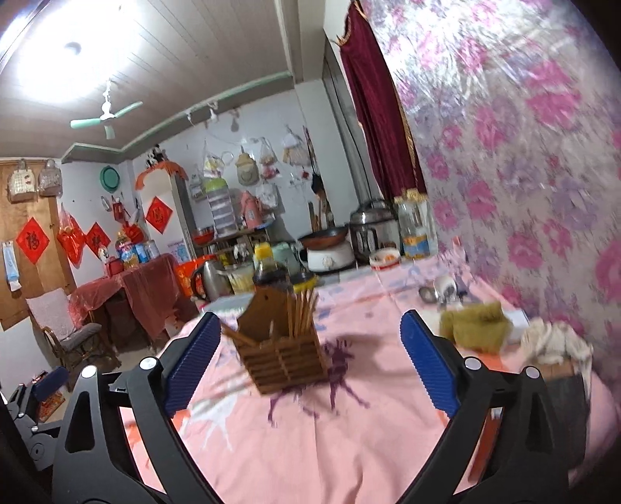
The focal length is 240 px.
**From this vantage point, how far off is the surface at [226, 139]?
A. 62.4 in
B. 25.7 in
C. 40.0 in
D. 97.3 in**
D

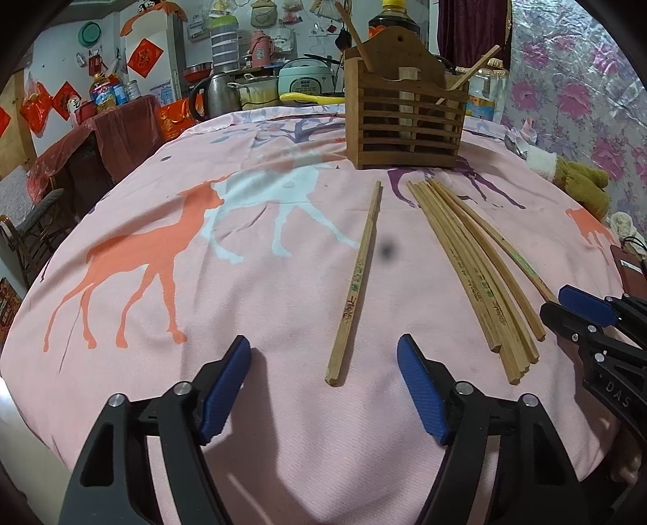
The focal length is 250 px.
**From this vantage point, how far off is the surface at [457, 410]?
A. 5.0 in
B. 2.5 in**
B

